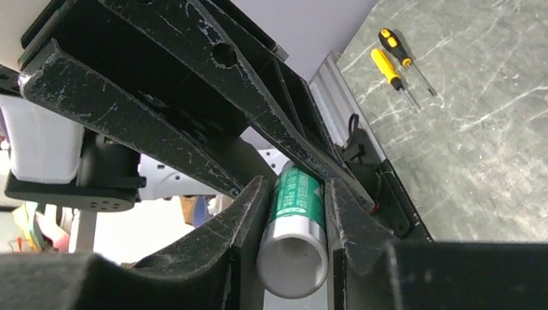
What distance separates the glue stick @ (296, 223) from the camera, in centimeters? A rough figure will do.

approximately 11 cm

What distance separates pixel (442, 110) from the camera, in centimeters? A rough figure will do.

approximately 53 cm

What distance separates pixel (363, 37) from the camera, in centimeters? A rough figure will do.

approximately 70 cm

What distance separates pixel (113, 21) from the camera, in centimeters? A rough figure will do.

approximately 14 cm

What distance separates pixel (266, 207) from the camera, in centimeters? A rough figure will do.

approximately 13 cm

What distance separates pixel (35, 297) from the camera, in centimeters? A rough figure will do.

approximately 3 cm

